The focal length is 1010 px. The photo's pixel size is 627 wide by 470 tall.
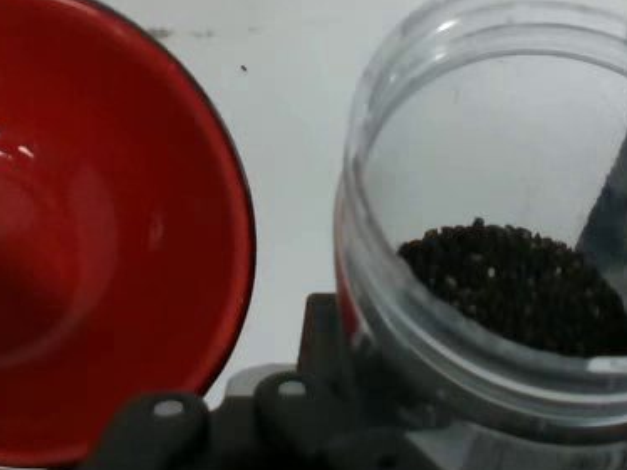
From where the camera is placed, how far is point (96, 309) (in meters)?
0.360

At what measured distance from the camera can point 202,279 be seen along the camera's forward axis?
13.69 inches

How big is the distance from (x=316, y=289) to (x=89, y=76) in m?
0.138

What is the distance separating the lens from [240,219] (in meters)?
0.348

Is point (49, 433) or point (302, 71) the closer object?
point (49, 433)

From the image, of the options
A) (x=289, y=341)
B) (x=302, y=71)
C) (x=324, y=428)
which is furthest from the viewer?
(x=302, y=71)

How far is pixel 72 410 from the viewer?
319 mm

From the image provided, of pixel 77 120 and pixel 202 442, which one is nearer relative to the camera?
pixel 202 442

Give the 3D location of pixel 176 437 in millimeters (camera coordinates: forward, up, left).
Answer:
(133, -26, 18)

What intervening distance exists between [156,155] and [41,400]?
0.305ft

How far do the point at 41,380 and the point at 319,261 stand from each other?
14.1 cm

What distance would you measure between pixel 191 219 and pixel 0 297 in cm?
7.0

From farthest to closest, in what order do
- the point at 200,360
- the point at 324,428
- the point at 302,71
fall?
1. the point at 302,71
2. the point at 200,360
3. the point at 324,428

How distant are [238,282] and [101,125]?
0.077 metres

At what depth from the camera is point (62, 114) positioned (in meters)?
0.358

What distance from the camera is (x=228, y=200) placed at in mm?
351

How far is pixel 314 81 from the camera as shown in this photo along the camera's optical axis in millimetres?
461

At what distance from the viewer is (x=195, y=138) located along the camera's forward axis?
35.3 cm

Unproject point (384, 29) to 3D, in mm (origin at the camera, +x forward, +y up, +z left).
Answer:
(496, 101, -35)

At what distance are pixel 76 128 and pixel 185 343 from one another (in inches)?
3.46

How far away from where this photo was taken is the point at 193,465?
136 mm

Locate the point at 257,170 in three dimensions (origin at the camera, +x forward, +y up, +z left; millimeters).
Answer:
(431, 28, 24)

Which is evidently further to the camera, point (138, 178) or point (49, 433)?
point (138, 178)
